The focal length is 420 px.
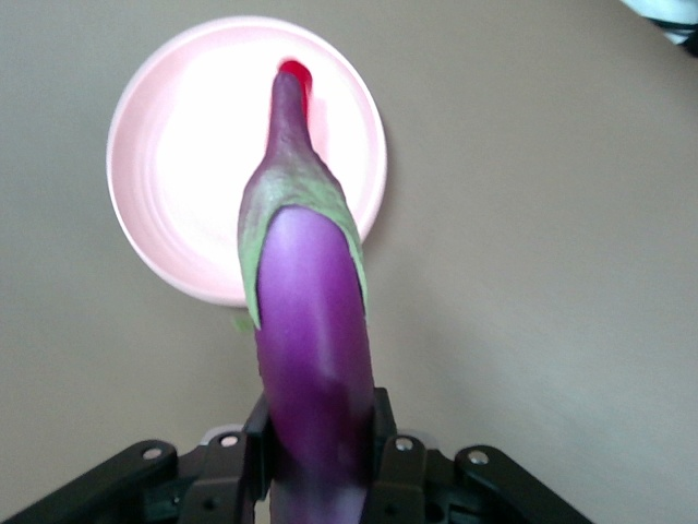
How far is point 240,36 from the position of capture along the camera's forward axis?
294 millimetres

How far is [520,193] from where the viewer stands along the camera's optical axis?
303 millimetres

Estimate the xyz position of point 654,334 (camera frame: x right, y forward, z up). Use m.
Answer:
(0.213, 0.294, -0.048)

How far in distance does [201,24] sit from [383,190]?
19.6 cm

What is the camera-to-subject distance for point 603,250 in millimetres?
298

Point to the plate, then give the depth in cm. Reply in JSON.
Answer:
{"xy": [187, 164], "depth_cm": 31.4}

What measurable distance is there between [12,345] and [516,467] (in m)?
0.386

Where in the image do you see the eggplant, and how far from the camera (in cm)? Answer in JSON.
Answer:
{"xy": [311, 329], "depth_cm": 12.0}

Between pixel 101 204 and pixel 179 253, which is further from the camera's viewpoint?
pixel 101 204

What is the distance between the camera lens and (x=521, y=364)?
0.302m

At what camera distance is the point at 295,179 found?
4.91 inches

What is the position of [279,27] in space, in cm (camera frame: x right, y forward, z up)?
(-5.0, 28.7, 16.3)

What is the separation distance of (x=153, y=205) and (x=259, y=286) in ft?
0.744

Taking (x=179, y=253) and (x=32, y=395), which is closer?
(x=179, y=253)

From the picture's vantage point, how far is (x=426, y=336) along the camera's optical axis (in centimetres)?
30.7

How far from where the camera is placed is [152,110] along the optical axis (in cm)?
30.2

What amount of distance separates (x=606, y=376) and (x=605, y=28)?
247mm

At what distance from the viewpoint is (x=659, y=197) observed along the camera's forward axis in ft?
0.967
